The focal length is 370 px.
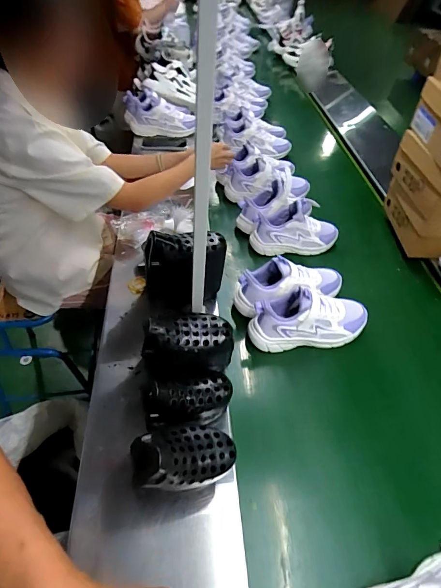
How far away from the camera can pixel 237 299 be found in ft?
2.615

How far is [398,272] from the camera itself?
0.959 meters

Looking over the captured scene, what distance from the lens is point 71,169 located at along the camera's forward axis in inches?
31.32

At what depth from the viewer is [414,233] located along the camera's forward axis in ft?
3.028

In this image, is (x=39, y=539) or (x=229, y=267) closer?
(x=39, y=539)

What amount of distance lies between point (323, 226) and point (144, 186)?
46.7 centimetres

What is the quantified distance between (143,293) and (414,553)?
0.656 meters

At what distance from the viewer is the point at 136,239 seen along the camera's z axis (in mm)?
898

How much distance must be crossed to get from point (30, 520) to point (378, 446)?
0.571m

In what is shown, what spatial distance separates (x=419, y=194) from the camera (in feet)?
2.887

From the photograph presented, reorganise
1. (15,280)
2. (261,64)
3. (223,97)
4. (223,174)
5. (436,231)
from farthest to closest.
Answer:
(261,64) → (223,97) → (223,174) → (15,280) → (436,231)

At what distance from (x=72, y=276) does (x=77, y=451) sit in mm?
635

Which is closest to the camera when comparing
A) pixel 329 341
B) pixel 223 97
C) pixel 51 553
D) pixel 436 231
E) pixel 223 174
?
pixel 51 553

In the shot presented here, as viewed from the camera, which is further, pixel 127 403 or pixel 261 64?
pixel 261 64

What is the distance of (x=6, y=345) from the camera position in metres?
1.121

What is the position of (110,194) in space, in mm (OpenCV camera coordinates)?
(-257, -233, 867)

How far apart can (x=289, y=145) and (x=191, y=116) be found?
37.3 cm

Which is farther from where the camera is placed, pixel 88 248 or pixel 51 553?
pixel 88 248

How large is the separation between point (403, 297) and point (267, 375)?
0.427m

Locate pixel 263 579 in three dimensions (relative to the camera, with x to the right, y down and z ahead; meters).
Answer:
(0.058, 0.387, 0.502)

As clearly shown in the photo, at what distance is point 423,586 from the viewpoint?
43.8 cm

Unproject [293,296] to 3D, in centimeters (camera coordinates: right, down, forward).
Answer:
(14.5, 0.4, 73.5)

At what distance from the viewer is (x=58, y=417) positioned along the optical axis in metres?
1.183
